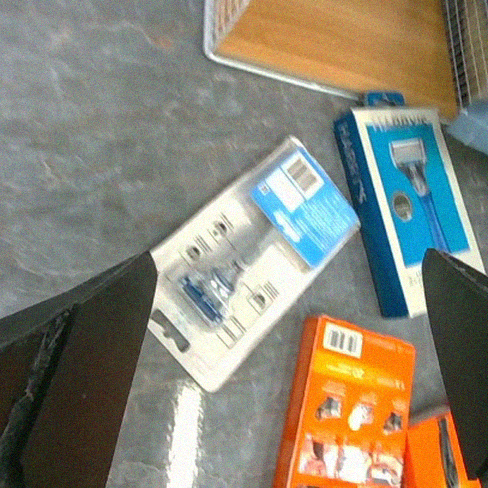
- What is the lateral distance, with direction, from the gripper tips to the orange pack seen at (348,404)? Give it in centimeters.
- Right: 4.4 cm
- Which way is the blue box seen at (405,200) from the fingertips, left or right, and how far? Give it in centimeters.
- Right: 10.6 cm
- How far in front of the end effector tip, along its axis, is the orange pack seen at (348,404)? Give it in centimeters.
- 2.7 cm
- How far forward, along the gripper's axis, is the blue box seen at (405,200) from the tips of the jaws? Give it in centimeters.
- 19.4 cm
